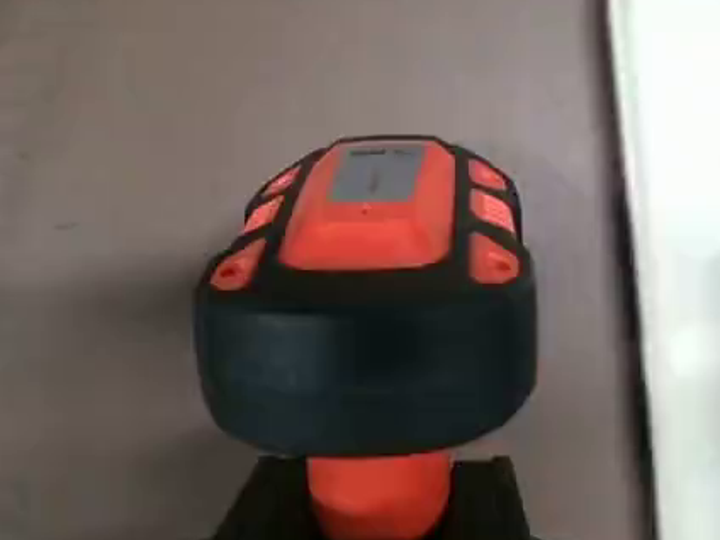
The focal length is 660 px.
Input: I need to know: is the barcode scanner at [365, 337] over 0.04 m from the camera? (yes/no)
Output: Yes
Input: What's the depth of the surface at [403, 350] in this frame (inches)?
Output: The depth is 3.4 in.
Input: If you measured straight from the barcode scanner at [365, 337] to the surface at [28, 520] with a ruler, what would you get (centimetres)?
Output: Straight line: 22.5 cm.
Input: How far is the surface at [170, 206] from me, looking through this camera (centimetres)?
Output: I'd say 23.7 cm.
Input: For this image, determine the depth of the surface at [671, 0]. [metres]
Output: It's roughly 0.206 m from the lens.
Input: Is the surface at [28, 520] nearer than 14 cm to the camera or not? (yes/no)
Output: No
